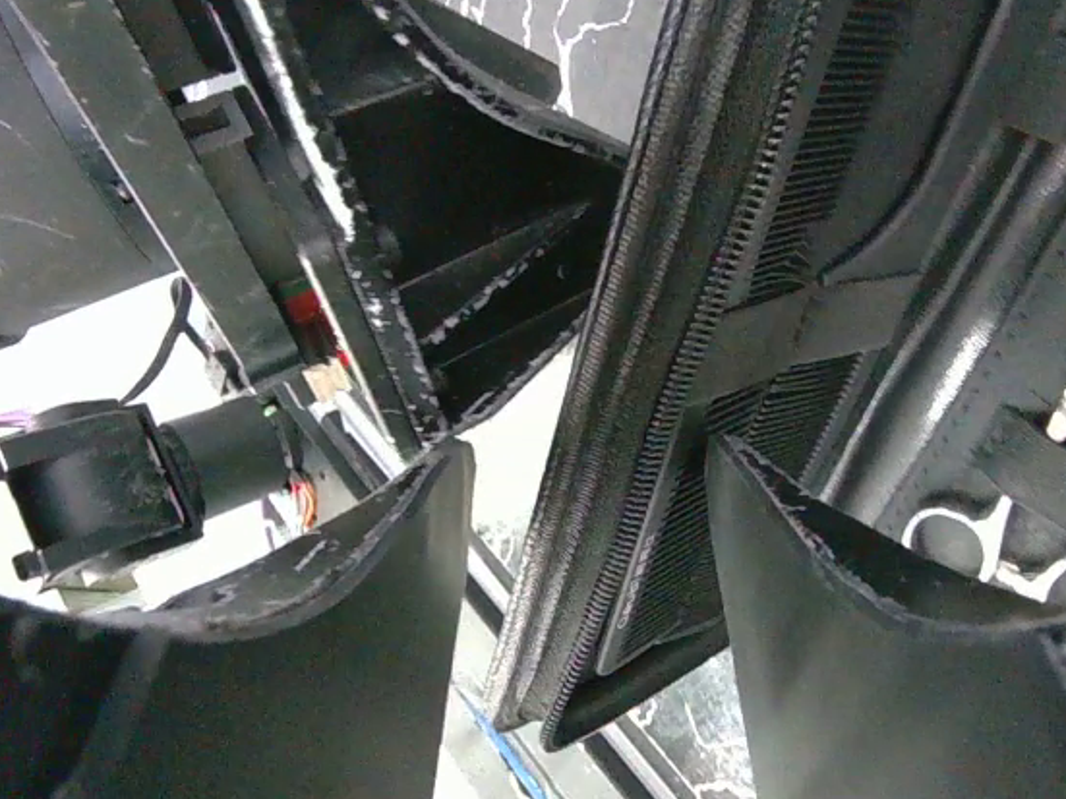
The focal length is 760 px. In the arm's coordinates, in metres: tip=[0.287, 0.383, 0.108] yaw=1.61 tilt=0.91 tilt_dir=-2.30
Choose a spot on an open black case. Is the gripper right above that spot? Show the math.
Open black case: at (817, 169)
Going straight down, the gripper lands at: (801, 353)
Offset right in the picture ≈ 0.037 m
Offset up in the picture ≈ 0.054 m
Picture right, in the arm's axes = (cos(yaw), sin(yaw)) = (cos(1.61), sin(1.61)) = (-0.039, 0.999)
Picture up, in the arm's axes = (-sin(yaw), cos(yaw)) = (-0.999, -0.039)
Move = offset right * picture right + offset up * picture up = 0.037 * (-0.039, 0.999) + 0.054 * (-0.999, -0.039) = (-0.055, 0.035) m
New position = tip + move = (0.287, 0.383) + (-0.055, 0.035) = (0.232, 0.418) m
Distance to move = sqrt((-0.055)^2 + 0.035^2) = 0.065 m
Lined up (within 0.02 m)? 0.065 >= 0.02, so no
